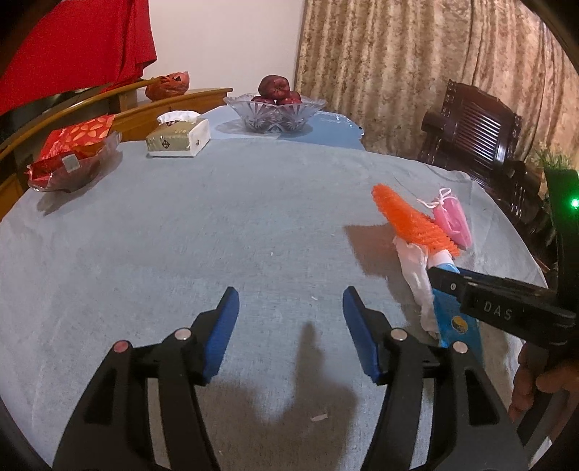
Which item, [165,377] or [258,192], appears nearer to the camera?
[165,377]

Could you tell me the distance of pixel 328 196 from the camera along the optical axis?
29.2cm

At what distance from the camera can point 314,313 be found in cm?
16.4

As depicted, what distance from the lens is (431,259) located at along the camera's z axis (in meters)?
0.17

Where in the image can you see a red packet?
(76, 136)

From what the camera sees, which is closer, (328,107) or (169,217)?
(169,217)

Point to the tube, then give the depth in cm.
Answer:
(460, 326), 12.1 cm

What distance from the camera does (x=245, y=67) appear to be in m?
1.49

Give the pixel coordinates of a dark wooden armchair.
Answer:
(478, 134)

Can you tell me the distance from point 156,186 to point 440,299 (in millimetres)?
380

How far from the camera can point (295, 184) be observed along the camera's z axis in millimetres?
310

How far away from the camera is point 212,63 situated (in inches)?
48.78

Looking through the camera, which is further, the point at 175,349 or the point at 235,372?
the point at 235,372

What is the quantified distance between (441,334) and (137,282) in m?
0.26

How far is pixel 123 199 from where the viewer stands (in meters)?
0.26

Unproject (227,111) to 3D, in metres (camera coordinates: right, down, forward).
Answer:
(-0.261, -0.511, 0.768)

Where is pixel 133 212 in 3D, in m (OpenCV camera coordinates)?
(-0.211, -0.034, 0.242)

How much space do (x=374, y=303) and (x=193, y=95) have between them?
129.6cm

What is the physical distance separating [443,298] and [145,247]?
28.3cm

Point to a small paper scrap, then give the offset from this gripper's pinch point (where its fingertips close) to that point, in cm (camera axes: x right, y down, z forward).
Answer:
(318, 417), offset (1.7, 7.6, -2.7)

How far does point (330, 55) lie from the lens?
1.67 metres

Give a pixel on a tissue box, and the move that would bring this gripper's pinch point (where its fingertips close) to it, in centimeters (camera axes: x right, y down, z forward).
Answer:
[179, 138], offset (-21.1, -22.2, 22.2)
